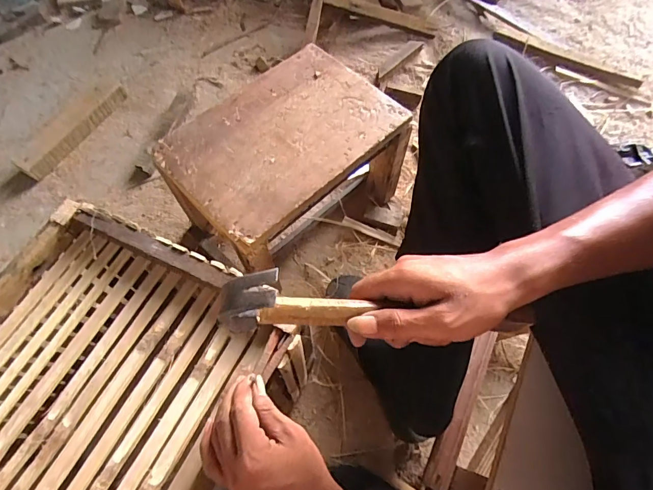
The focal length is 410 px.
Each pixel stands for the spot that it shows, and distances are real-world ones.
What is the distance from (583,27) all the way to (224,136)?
1.045m

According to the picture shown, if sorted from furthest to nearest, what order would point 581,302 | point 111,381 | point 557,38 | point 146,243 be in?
point 557,38 → point 146,243 → point 111,381 → point 581,302

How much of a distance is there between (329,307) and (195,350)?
0.206 m

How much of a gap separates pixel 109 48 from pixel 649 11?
55.68 inches

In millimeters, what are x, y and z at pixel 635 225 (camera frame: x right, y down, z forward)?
(235, -15, 309)

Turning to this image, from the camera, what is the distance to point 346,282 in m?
0.698

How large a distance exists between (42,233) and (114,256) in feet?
0.265

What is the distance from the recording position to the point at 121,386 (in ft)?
1.372

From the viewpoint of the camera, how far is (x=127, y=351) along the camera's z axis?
0.432 m

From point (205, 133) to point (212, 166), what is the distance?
0.222 feet

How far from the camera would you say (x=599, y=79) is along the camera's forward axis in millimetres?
965

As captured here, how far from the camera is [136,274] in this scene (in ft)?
1.572

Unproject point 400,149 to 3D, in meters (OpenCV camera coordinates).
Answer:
(0.118, -0.153, 0.650)

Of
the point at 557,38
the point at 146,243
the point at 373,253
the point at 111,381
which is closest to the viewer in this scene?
the point at 111,381

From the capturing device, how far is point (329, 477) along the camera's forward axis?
33.9cm

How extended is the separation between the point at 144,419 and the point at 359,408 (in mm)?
344

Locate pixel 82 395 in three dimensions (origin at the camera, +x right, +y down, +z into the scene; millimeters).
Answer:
(-246, 152, 411)

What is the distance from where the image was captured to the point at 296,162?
565 millimetres

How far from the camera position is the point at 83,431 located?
0.398m

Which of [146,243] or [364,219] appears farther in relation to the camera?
[364,219]

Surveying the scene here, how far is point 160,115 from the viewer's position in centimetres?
89.3

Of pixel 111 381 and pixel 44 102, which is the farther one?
pixel 44 102

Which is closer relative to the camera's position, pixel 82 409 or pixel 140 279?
pixel 82 409
